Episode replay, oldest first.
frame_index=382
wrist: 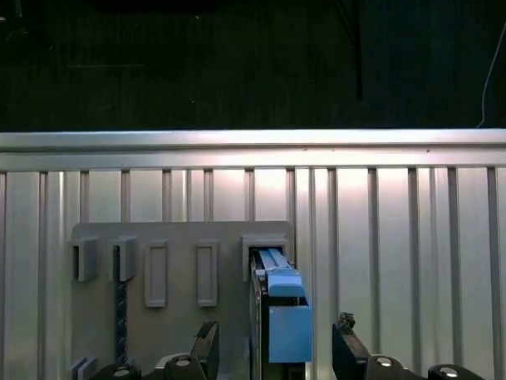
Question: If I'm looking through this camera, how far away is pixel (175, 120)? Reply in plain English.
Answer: The distance between the camera and pixel (175, 120) comes out to 1.126 meters.

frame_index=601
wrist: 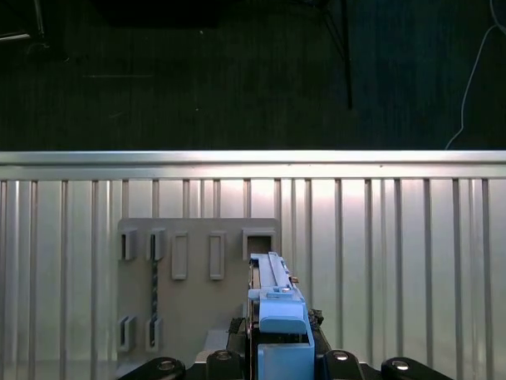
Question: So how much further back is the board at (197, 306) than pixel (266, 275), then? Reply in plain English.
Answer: Along the optical axis, the board at (197, 306) is offset behind pixel (266, 275) by 0.213 meters.

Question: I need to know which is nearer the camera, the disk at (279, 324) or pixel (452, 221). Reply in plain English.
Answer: Checking the disk at (279, 324) against pixel (452, 221), the one with less depth is the disk at (279, 324).

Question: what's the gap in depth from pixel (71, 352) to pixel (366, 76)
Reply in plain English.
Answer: Subtracting the depth of pixel (71, 352) from that of pixel (366, 76) gives 0.856 meters.

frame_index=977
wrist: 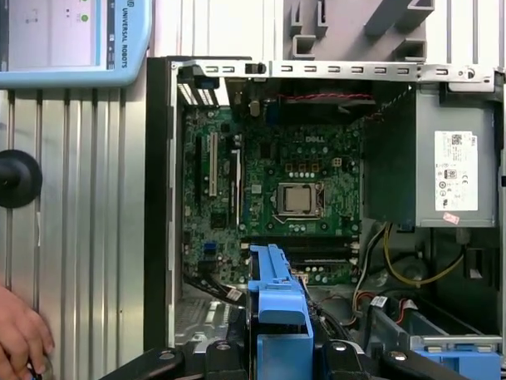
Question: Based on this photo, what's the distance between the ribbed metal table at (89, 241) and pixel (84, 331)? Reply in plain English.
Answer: A straight line from the ribbed metal table at (89, 241) to pixel (84, 331) would be 0.129 meters long.

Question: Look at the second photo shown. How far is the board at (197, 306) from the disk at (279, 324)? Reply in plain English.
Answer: The 3D distance between the board at (197, 306) and the disk at (279, 324) comes to 0.313 meters.

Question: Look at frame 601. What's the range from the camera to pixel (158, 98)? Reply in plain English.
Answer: Seen from the camera, pixel (158, 98) lies at a depth of 1.247 meters.

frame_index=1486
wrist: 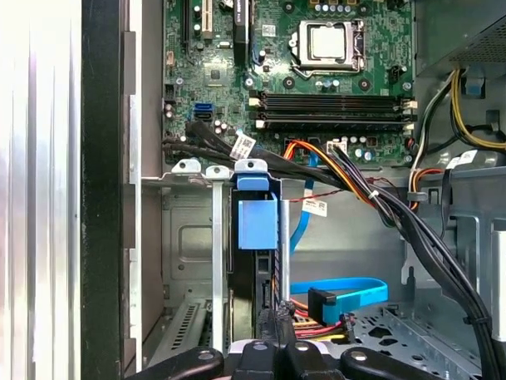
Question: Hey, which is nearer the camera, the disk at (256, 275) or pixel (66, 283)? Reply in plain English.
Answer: In the comparison between the disk at (256, 275) and pixel (66, 283), the closer to the camera is the disk at (256, 275).

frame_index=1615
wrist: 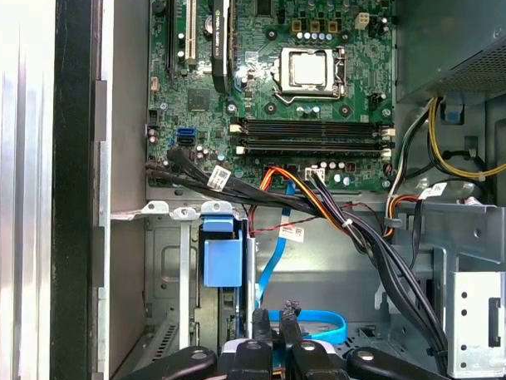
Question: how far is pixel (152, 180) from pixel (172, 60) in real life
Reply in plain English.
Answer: In the real scene, pixel (172, 60) and pixel (152, 180) are separated by 0.116 meters, point to point.

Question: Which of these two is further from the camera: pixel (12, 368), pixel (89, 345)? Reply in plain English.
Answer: Depth comparison of pixel (12, 368) and pixel (89, 345): the farther is pixel (12, 368).

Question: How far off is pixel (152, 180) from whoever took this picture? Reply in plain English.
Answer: The depth of pixel (152, 180) is 0.313 meters.

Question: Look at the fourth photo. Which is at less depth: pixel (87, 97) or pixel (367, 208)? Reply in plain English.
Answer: The nearer to the camera, of pixel (87, 97) and pixel (367, 208), is pixel (87, 97).

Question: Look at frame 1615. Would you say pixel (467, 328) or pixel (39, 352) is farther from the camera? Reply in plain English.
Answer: Of pixel (467, 328) and pixel (39, 352), the one with the larger depth is pixel (39, 352).

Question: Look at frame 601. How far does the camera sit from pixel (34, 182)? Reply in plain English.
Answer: The camera sees pixel (34, 182) at a depth of 0.429 meters.

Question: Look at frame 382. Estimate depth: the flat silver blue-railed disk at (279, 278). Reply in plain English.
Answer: The range from the camera to the flat silver blue-railed disk at (279, 278) is 0.158 meters.

